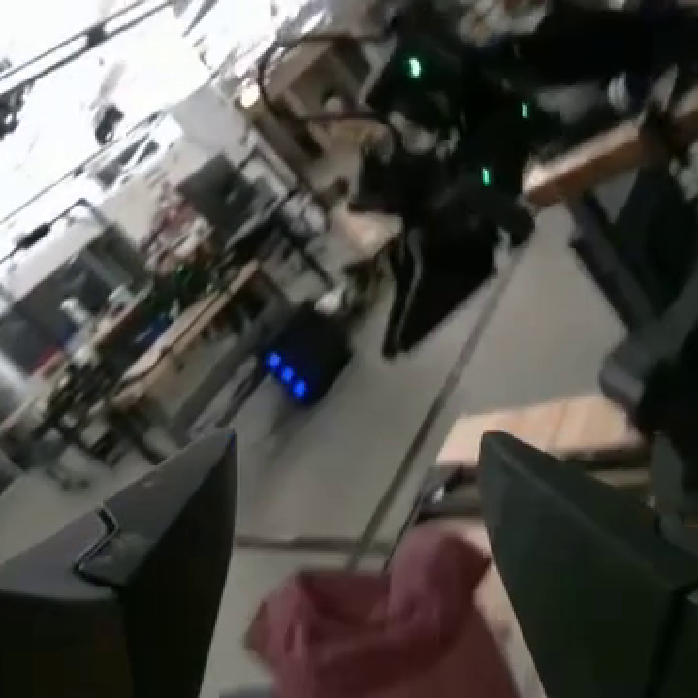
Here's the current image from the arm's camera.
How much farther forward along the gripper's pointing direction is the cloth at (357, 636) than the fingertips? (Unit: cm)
23.1 cm.

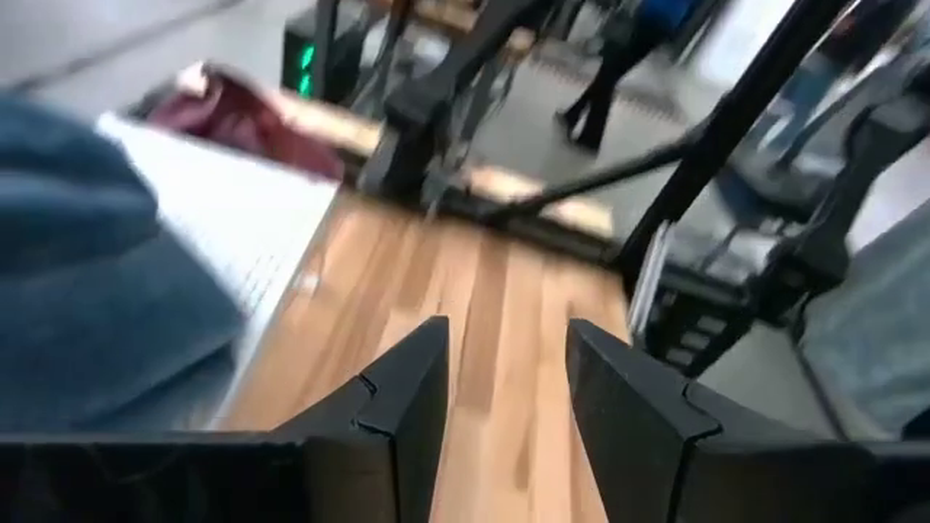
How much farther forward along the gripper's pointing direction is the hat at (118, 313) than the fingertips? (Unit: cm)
12.1 cm.

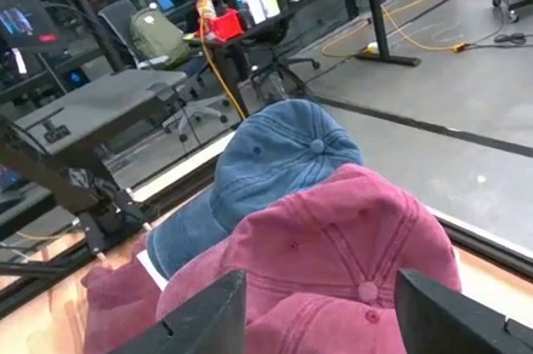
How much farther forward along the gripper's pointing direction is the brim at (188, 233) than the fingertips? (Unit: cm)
28.7 cm.

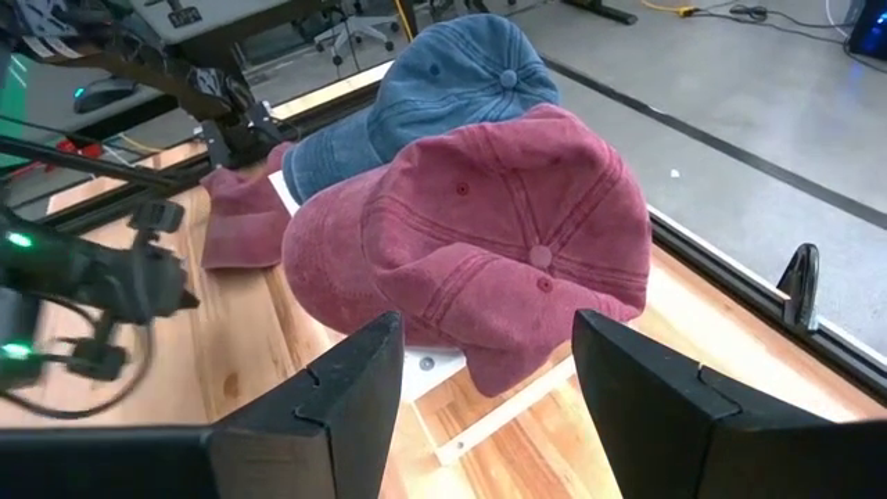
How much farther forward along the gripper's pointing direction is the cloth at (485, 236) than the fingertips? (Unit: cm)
19.4 cm.

